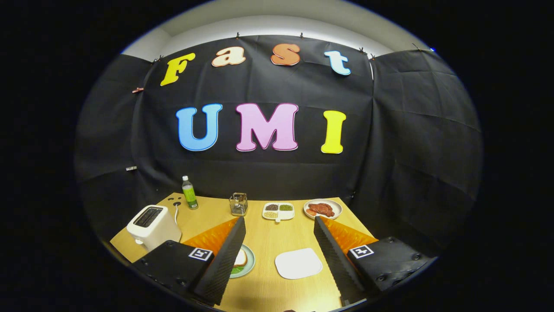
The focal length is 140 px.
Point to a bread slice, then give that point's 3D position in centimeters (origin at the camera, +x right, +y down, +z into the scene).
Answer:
(241, 258), at (-12.9, 36.3, 34.7)

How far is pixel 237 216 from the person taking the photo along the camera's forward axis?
66.0cm

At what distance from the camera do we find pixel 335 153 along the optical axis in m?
0.898

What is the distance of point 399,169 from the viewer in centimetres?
66.2

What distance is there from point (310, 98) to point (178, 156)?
99.6 centimetres

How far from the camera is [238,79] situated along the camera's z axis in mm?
731

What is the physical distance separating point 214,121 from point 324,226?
875 millimetres

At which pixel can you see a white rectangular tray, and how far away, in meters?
(298,262), 0.354 meters

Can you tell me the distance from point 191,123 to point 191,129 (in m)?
0.043

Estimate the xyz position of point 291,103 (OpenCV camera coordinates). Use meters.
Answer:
(0.063, -0.408, 0.798)

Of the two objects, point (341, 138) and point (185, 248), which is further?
point (341, 138)

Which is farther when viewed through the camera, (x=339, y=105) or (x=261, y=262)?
(x=339, y=105)

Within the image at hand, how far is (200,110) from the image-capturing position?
2.467 ft

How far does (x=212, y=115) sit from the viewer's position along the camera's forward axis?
2.521 ft

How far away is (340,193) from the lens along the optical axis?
976mm

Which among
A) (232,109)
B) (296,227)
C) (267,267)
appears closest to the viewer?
(267,267)

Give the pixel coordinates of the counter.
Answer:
(264, 234)

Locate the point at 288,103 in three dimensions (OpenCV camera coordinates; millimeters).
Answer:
(47, -407, 796)

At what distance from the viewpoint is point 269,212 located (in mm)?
686

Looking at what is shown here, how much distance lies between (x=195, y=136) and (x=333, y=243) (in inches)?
37.37
